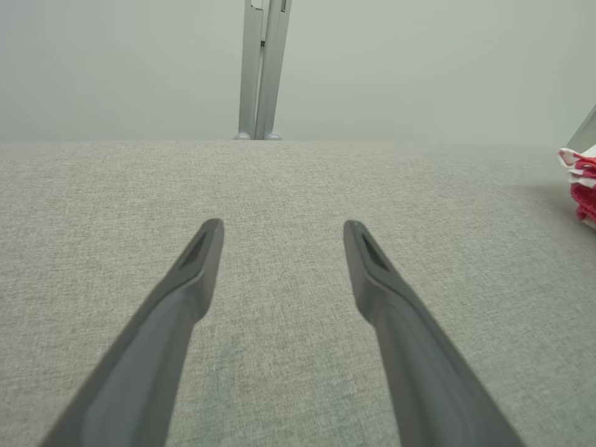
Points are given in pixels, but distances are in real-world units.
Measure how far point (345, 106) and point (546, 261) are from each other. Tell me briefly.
Looks like 51.0 cm.
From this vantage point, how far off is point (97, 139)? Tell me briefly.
The depth is 53.4 cm.
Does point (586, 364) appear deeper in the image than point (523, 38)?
no
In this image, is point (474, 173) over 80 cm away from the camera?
no
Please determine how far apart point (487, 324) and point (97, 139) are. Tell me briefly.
Estimated: 63.6 cm.
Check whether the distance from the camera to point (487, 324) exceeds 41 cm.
no
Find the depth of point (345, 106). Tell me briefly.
It's 65.7 cm away.
